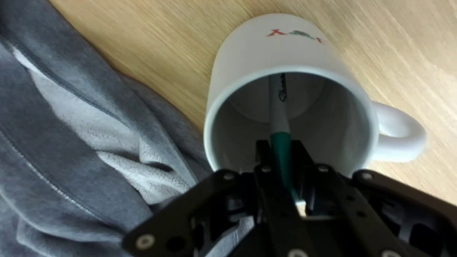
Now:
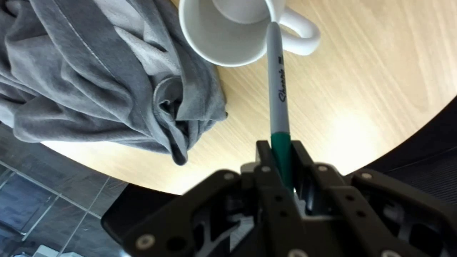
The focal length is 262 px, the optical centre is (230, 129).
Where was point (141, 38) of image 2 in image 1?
[137, 160]
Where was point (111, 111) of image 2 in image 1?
out of view
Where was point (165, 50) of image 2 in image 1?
[172, 169]
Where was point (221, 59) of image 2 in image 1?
hidden
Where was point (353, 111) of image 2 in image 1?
hidden
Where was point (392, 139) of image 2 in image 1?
out of view
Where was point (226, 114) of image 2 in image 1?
hidden
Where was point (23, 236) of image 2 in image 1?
out of view
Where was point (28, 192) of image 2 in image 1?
out of view
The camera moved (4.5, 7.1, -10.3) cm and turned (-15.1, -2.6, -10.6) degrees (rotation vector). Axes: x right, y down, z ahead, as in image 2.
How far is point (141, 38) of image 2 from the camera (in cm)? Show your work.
Match in image 1: (137, 160)
Lens distortion: small
Corrected for the turn = (137, 160) rotated by (15.1, 2.6, 10.6) degrees = (151, 74)
Shift in y = 74 − 38 = 36 px
Pixels from centre = 74 − 129 = -55 px
Depth = (focal length × move down − pixels from centre × move ahead) / shift = (262 × 7.1 − (-55) × (-10.3)) / 36 = (1860.2 − 566.5) / 36 = 1293.7 / 36 = 35.9 cm
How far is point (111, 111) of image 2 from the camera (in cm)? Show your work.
Match in image 1: out of view, so can't triangulate
Depth by eye ≈ 38.8 cm
